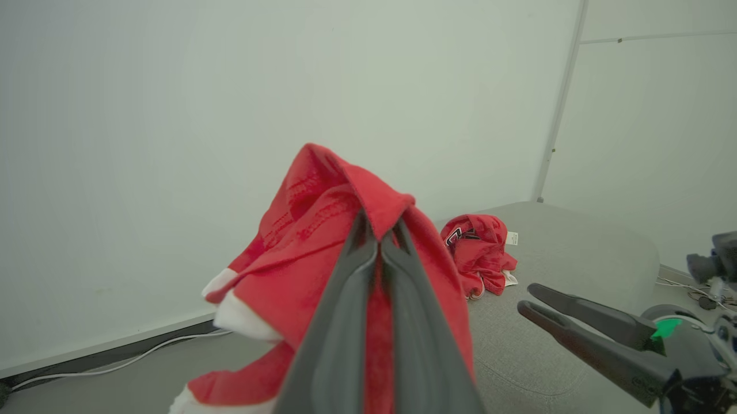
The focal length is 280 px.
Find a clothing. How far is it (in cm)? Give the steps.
Position in the image: (474, 233)
Edges: (466, 214), (500, 294)
Size in pixels = √((500 − 466)² + (294 − 214)²) = 87 px
Actual size ≈ 15.6 cm
Depth = focal length × actual size / size in pixels = 280 × 15.6 / 87 = 50.2 cm
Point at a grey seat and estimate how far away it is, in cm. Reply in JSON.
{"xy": [584, 256], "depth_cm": 70.1}
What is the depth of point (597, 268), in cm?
65.6
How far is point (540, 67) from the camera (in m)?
1.279
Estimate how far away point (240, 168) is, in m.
0.706
